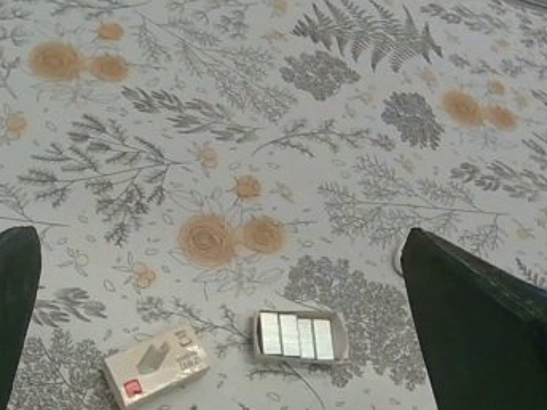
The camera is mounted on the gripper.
the beige staple box at (x=171, y=359) maximum length: 5.5 centimetres
the beige staple box at (x=171, y=359) physical width: 3.0 centimetres
sensor-to-beige staple box at (x=171, y=359) distance: 35.7 centimetres
